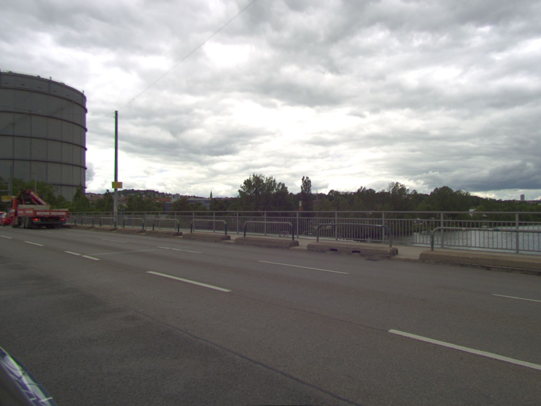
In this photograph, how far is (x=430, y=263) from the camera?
9.27 meters

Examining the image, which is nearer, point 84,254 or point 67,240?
point 84,254

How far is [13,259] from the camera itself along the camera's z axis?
33.1 feet

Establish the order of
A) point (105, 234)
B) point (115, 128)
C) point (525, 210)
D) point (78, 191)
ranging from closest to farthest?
point (525, 210) < point (105, 234) < point (115, 128) < point (78, 191)

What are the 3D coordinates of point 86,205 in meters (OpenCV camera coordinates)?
(-35.72, 0.39, 67.21)

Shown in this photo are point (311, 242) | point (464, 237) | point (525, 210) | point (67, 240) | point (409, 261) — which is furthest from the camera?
point (67, 240)

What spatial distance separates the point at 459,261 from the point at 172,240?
1313 cm

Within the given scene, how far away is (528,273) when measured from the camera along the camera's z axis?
25.0ft

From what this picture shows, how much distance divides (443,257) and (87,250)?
464 inches

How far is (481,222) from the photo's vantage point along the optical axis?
11159mm

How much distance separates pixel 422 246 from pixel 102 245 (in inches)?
487

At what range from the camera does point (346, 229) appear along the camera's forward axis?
47.9 ft

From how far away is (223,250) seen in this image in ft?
41.4

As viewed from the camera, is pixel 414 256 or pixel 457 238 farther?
pixel 457 238

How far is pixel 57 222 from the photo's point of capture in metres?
30.4

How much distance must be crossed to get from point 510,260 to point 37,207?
126 ft

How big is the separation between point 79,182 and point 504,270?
80053mm

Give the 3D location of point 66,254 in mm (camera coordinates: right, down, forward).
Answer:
(-6339, 1580, 10844)

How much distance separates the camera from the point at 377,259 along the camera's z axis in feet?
33.8

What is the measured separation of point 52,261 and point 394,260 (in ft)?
32.0

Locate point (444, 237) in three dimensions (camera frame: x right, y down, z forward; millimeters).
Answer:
(6310, 1210, 11939)

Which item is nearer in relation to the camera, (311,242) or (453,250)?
(453,250)

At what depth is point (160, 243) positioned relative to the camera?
15.3 m
